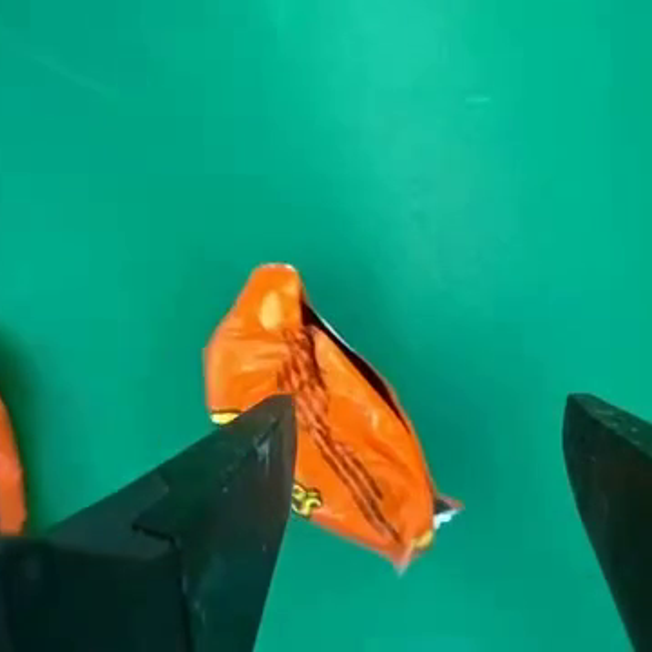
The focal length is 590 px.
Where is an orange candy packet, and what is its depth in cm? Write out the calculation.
Position in the image: (276, 352)
Opposite edges: (228, 313), (420, 550)
Size in the image = sqrt((420 - 228)**2 + (550 - 313)**2) = 305 px
Physical size ~ 6.7 cm
Distance from the camera = focal length * physical size / size in the image = 590 * 6.7 / 305 = 13.0 cm
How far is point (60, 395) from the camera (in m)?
0.141
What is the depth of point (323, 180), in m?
0.144
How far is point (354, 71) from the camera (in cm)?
14.3
